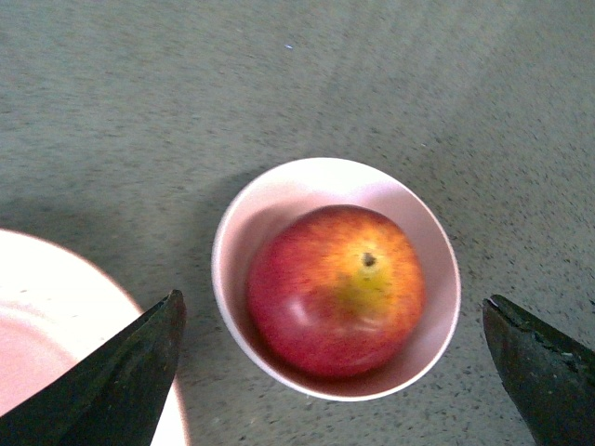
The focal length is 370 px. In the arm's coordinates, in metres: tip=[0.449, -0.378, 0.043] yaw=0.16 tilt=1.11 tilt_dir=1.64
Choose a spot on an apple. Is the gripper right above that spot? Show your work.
Apple: pixel (335, 289)
Spot straight below the gripper: (290, 356)
Offset right in the picture ≈ 0.012 m
Offset up in the picture ≈ 0.018 m
Picture right, in the arm's axes = (cos(yaw), sin(yaw)) = (cos(0.16), sin(0.16)) = (0.987, 0.159)
Picture up, in the arm's axes = (-sin(yaw), cos(yaw)) = (-0.159, 0.987)
Move = offset right × picture right + offset up × picture up = 0.012 × (0.987, 0.159) + 0.018 × (-0.159, 0.987) = (0.009, 0.020) m
Goal = tip + move = (0.449, -0.378) + (0.009, 0.020) = (0.458, -0.358) m
Distance to move = √(0.009² + 0.020²) = 0.022 m
Lined up (within 0.02 m)? 0.022 ≥ 0.02, so no
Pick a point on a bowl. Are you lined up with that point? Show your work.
Bowl: pixel (256, 218)
Spot straight below the gripper: (290, 356)
Offset right in the picture ≈ -0.017 m
Offset up in the picture ≈ 0.068 m
Picture right, in the arm's axes = (cos(yaw), sin(yaw)) = (cos(0.16), sin(0.16)) = (0.987, 0.159)
Picture up, in the arm's axes = (-sin(yaw), cos(yaw)) = (-0.159, 0.987)
Move = offset right × picture right + offset up × picture up = -0.017 × (0.987, 0.159) + 0.068 × (-0.159, 0.987) = (-0.028, 0.064) m
Goal = tip + move = (0.449, -0.378) + (-0.028, 0.064) = (0.421, -0.314) m
Distance to move = √((-0.028)² + 0.064²) = 0.070 m
Lined up (within 0.02 m)? 0.070 ≥ 0.02, so no
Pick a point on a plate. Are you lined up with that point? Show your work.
Plate: pixel (28, 301)
Spot straight below the gripper: (290, 356)
Offset right in the picture ≈ -0.118 m
Offset up in the picture ≈ 0.026 m
Picture right, in the arm's axes = (cos(yaw), sin(yaw)) = (cos(0.16), sin(0.16)) = (0.987, 0.159)
Picture up, in the arm's axes = (-sin(yaw), cos(yaw)) = (-0.159, 0.987)
Move = offset right × picture right + offset up × picture up = -0.118 × (0.987, 0.159) + 0.026 × (-0.159, 0.987) = (-0.121, 0.007) m
Goal = tip + move = (0.449, -0.378) + (-0.121, 0.007) = (0.328, -0.371) m
Distance to move = √((-0.121)² + 0.007²) = 0.121 m
Lined up (within 0.02 m)? 0.121 ≥ 0.02, so no
